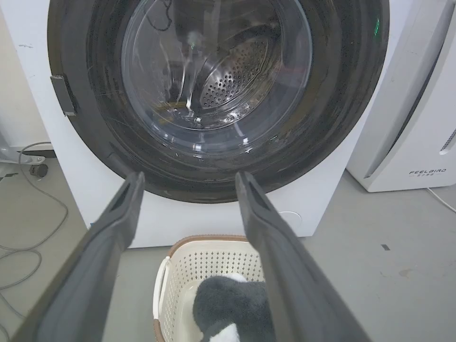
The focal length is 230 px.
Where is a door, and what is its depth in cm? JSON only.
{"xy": [189, 175], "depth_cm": 45.9}
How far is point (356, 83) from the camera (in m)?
0.350
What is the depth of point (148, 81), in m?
0.406
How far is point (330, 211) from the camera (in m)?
0.771
